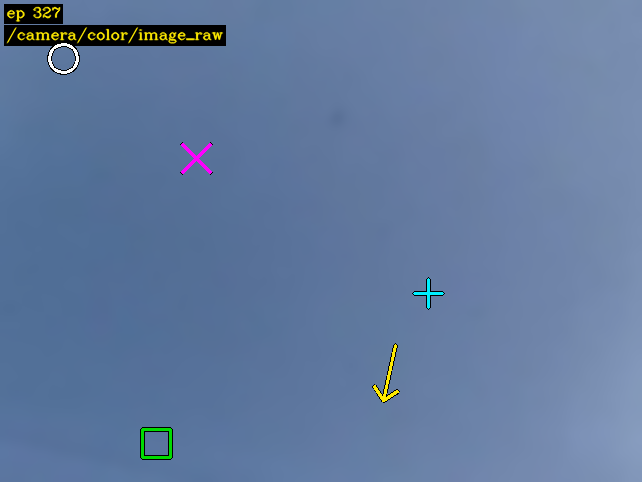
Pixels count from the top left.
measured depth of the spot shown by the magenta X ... 104 millimetres
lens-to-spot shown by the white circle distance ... 108 millimetres
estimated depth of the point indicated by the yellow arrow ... 98 millimetres
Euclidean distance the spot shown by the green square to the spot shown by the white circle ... 52 millimetres
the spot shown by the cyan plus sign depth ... 99 millimetres
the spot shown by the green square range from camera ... 101 millimetres
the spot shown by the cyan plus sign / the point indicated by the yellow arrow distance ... 14 millimetres
